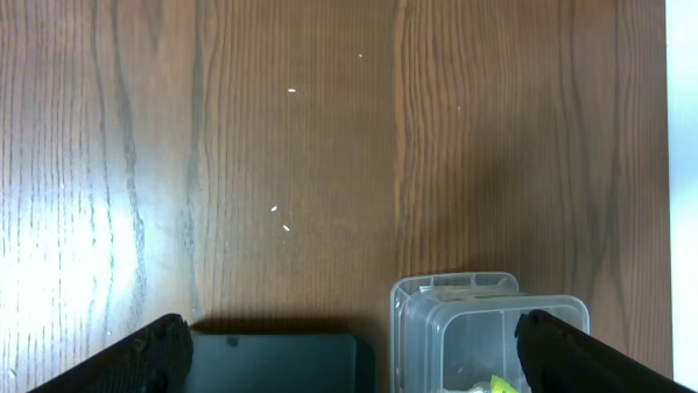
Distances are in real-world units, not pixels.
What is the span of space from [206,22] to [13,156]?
0.662 feet

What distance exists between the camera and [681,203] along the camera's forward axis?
0.441m

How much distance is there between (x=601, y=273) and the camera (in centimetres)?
43.8

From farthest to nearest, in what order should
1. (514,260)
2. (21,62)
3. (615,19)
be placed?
(615,19), (514,260), (21,62)

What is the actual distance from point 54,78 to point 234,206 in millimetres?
189

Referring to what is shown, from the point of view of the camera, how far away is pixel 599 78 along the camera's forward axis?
1.468 ft

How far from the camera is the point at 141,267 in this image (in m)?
0.336

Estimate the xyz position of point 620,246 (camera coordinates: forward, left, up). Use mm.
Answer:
(445, -324, -60)

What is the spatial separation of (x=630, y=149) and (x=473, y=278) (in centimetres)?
26.1

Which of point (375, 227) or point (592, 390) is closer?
point (592, 390)

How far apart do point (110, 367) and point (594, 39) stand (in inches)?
21.80

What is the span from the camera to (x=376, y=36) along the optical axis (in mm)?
390

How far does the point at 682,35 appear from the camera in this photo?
441 mm

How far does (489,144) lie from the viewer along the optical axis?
0.414 m

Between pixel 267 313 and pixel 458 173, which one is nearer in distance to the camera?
pixel 267 313

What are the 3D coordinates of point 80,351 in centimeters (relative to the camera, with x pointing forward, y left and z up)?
(32.3, 23.1, -13.4)

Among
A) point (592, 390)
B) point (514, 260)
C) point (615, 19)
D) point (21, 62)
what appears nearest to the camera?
point (592, 390)

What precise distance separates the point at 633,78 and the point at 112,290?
2.013 ft

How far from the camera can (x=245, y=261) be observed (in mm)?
355

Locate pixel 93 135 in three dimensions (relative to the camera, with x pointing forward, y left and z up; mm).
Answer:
(332, 225, 53)

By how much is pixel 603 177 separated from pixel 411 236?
9.84 inches

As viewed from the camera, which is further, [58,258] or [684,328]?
[684,328]

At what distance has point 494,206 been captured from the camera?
1.351 feet
